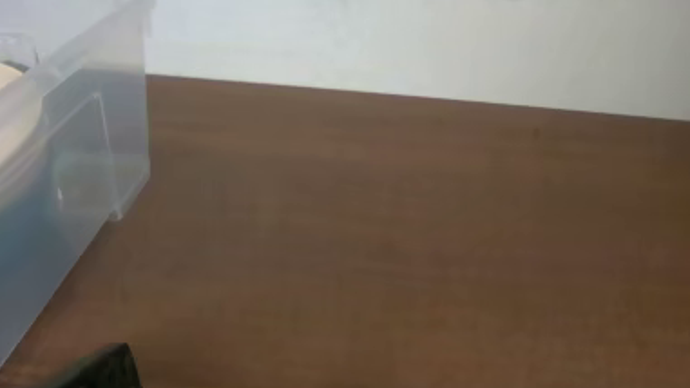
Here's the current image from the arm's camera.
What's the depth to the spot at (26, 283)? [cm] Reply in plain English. Measured from the camera, the spot at (26, 283) is 33.5 cm away.
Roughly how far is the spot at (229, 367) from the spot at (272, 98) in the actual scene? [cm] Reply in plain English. The direct distance between the spot at (229, 367) and the spot at (272, 98) works out to 34.1 cm.
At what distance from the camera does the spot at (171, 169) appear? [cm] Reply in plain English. The camera sees the spot at (171, 169) at a depth of 48.9 cm.
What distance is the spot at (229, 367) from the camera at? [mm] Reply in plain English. The camera sees the spot at (229, 367) at a depth of 322 mm.
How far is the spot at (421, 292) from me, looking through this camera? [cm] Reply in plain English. From the lens, the spot at (421, 292) is about 36.7 cm away.
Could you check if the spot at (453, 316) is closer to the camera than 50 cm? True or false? True.
